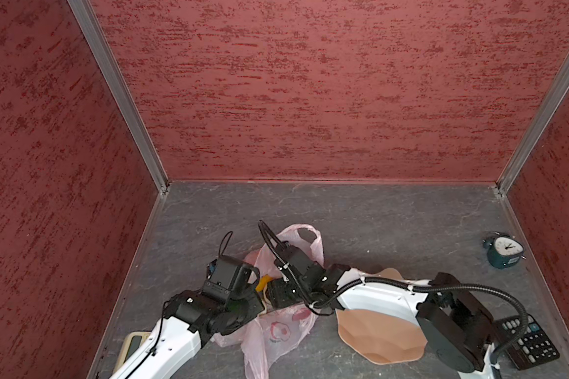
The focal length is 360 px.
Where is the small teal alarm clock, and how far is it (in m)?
(504, 251), 1.017 m
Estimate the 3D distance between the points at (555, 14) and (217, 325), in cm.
102.0
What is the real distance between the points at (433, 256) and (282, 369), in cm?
53.7
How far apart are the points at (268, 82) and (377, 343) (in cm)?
74.2
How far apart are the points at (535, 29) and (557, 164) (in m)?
0.372
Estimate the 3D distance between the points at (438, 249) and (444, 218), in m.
0.130
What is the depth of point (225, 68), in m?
0.945
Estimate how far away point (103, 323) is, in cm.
94.6
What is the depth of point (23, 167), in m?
0.680
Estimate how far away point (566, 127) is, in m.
0.972
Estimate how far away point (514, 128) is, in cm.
110.7
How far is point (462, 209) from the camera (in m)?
1.173
